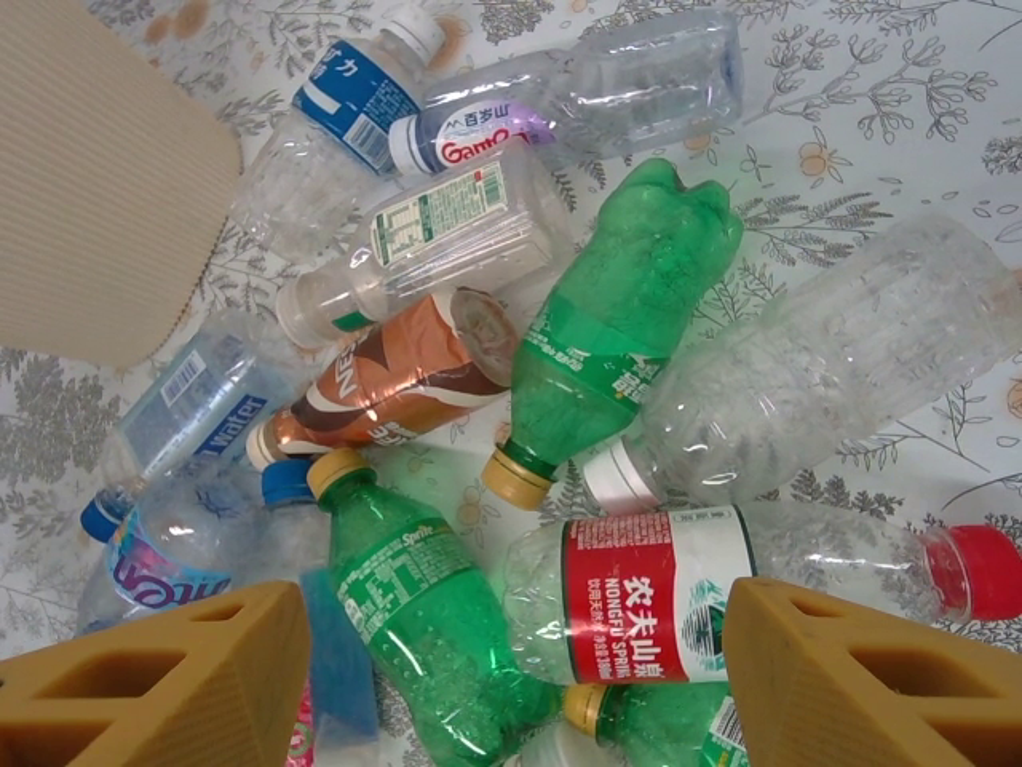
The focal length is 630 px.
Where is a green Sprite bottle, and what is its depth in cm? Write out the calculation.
Location: (408, 615)
Edge pixels: (365, 645), (479, 569)
Size in the image = sqrt((479 - 365)^2 + (645 - 569)^2) = 137 px
Real size ≈ 5.7 cm
Depth = focal length * real size / size in the image = 630 * 5.7 / 137 = 26.2 cm
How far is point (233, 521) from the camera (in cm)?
32.5
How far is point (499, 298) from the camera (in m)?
0.328
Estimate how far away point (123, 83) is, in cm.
36.2
